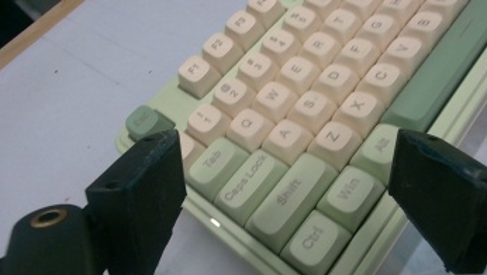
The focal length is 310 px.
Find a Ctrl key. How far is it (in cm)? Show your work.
Pixel: (311, 250)
Opposite edges: (298, 270), (333, 223)
Span in the image = √((333 − 298)² + (270 − 223)²) = 59 px
True span ≈ 2.1 cm
Distance = focal length × true span / span in the image = 310 × 2.1 / 59 = 11.0 cm
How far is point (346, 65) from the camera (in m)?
0.146
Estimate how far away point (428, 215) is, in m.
0.088
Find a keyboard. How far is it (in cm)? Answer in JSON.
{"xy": [318, 74], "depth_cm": 15.0}
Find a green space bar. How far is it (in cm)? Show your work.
Pixel: (413, 110)
Opposite edges: (434, 50), (465, 73)
Span in the image = √((465 − 434)² + (73 − 50)²) = 39 px
True span ≈ 1.7 cm
Distance = focal length × true span / span in the image = 310 × 1.7 / 39 = 13.5 cm
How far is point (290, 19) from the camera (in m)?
0.163
